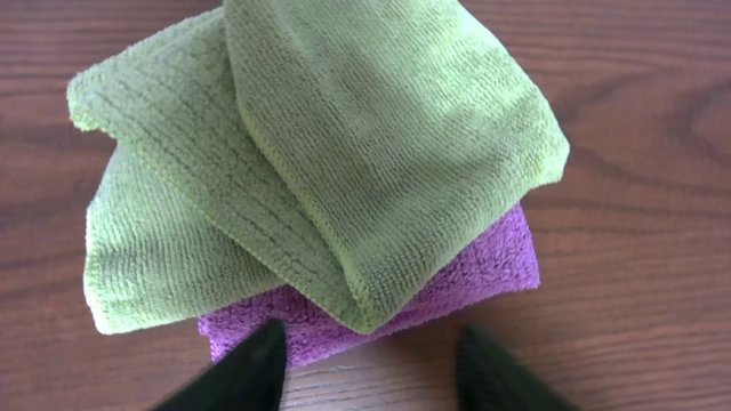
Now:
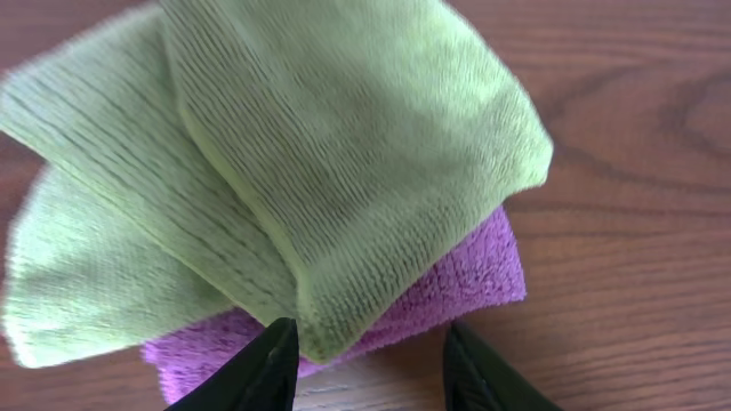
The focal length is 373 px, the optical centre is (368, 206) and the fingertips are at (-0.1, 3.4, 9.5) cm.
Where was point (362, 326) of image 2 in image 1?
[403, 300]
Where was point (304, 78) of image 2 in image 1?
[347, 82]
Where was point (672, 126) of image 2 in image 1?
[678, 131]
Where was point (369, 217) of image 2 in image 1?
[405, 206]
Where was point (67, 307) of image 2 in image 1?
[137, 280]
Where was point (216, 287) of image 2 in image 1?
[267, 266]
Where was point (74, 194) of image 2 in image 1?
[141, 182]
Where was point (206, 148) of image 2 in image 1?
[261, 143]
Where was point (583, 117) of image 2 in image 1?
[594, 121]
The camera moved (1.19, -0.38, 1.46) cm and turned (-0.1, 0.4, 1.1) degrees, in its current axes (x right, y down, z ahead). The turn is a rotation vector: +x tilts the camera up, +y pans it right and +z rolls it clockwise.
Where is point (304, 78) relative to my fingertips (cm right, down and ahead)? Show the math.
Match in image 1: (347, 82)
Lens distortion: small
Without the rotation = (347, 82) rotated by (0.1, -0.4, -1.1) degrees = (342, 82)
Shift in x = 342 − 304 = 38 px
Pixels from centre = 342 − 368 = -26 px
Depth = (focal length × move right − pixels from centre × move ahead) ÷ shift = (373 × 1.19 − (-26) × 1.46) ÷ 38 = (443.87 − (-37.96)) ÷ 38 = 481.83 ÷ 38 = 12.7 cm
Right of the camera = (x − centre x) × depth ÷ focal length = (304 − 368) × 12.7 ÷ 373 = -2.2 cm
Down from the camera = (y − centre y) × depth ÷ focal length = (78 − 206) × 12.7 ÷ 373 = -4.4 cm
From the fingertips = (right, down, depth) − fingertips = (-2.2, -4.4, 12.7) − (-0.1, 3.4, 9.5) = (-2.1, -7.8, 3.2) cm
Between the fingers? no
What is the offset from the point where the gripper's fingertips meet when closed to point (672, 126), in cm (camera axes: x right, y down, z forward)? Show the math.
Match in image 1: (678, 131)
Lens distortion: small
Without the rotation = (678, 131) rotated by (0.1, -0.4, -1.1) degrees = (672, 125)
Shift in y = 125 − 126 = -1 px, too small to triangulate
Depth by eye ≈ 20.9 cm
Right of the camera ≈ 17.3 cm
Down from the camera ≈ -4.6 cm
From the fingertips = (right, down, depth) − fingertips = (17.3, -4.6, 20.9) − (-0.1, 3.4, 9.5) = (17.4, -8.0, 11.4) cm
Between the fingers? no
